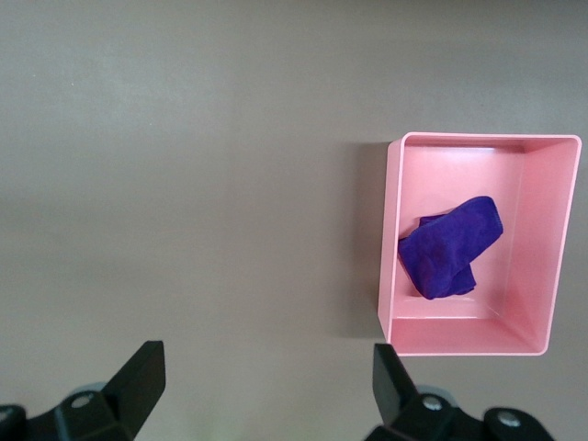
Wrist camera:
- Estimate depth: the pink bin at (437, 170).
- Around 57.2 cm.
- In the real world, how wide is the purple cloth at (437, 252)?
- Something like 16.4 cm.
